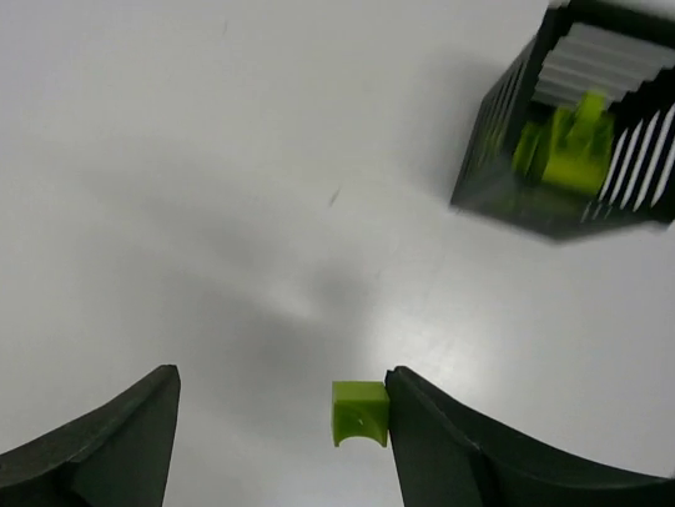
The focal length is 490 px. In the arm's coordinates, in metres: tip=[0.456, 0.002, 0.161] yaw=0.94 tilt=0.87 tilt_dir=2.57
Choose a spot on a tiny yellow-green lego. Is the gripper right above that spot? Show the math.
Tiny yellow-green lego: pixel (361, 402)
Spot straight below the gripper: (305, 341)
Error right in the image ~ 0.023 m
Error up in the image ~ -0.006 m
Image right, in the arm's axes = (cos(yaw), sin(yaw)) = (cos(0.94), sin(0.94)) = (0.590, 0.808)
Image up, in the arm's axes = (-sin(yaw), cos(yaw)) = (-0.808, 0.590)
Move = error right * image right + error up * image up = 0.023 * (0.590, 0.808) + (-0.006) * (-0.808, 0.590) = (0.018, 0.015) m
Target = tip + move = (0.456, 0.002) + (0.018, 0.015) = (0.474, 0.017) m
Length of the move = sqrt(0.018**2 + 0.015**2) = 0.023 m
Lined up (within 0.02 m)? 0.023 >= 0.02, so no
